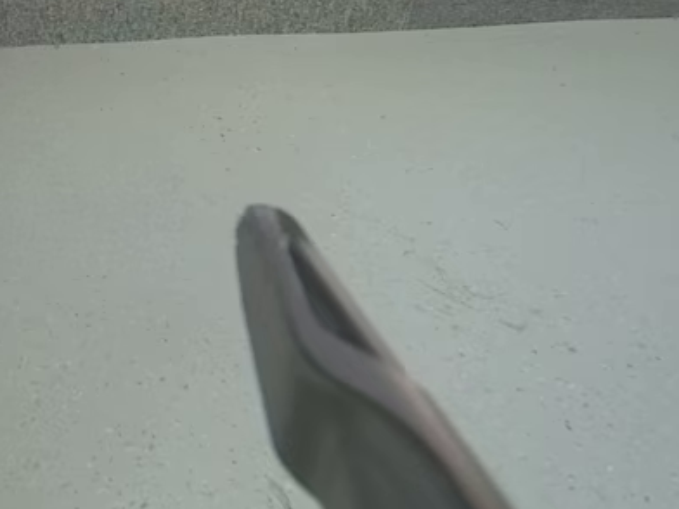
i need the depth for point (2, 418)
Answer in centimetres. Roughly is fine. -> 57 centimetres.
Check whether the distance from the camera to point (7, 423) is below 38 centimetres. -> No.
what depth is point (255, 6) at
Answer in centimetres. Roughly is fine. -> 91 centimetres.
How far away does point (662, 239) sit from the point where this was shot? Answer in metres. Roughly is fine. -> 0.81 metres.
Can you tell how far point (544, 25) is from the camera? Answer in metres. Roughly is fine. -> 1.03 metres.
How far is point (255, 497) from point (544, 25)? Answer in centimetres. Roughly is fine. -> 67 centimetres.
